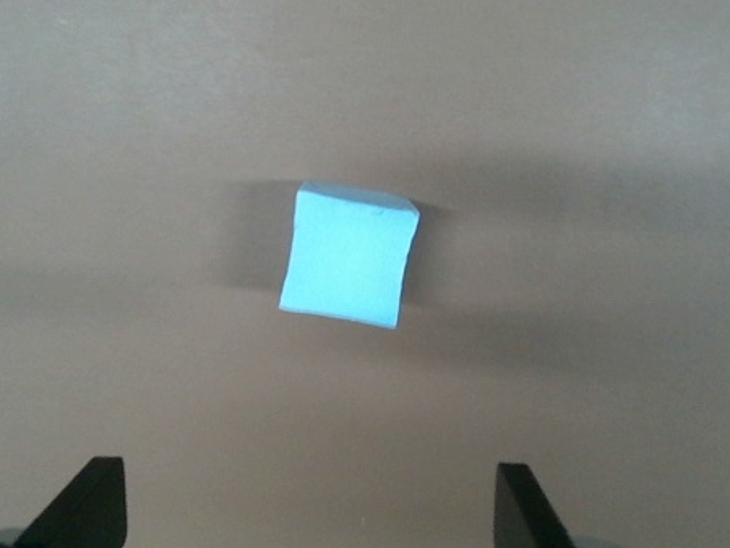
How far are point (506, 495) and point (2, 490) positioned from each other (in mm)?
373

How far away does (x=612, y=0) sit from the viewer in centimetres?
33.7

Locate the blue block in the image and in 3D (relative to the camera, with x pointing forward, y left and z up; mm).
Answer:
(347, 258), at (302, 8, 7)

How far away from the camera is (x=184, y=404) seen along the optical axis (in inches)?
15.05

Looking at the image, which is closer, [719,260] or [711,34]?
[711,34]

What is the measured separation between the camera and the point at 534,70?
34.5 cm

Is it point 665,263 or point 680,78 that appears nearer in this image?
point 680,78

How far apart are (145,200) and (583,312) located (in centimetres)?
26.4

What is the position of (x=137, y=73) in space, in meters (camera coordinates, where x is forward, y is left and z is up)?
(0.337, 0.125, 0.110)

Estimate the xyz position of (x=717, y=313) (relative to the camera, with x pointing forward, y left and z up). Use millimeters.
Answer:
(380, -212, -24)

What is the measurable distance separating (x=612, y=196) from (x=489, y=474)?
0.19 meters

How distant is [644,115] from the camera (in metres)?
0.35

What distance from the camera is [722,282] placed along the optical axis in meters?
0.38

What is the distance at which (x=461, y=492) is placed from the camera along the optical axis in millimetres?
402

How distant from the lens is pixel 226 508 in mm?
400

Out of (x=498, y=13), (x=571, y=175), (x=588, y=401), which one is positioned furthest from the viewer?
(x=588, y=401)

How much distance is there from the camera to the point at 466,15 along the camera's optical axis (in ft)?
1.10

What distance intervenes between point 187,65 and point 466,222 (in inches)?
7.02
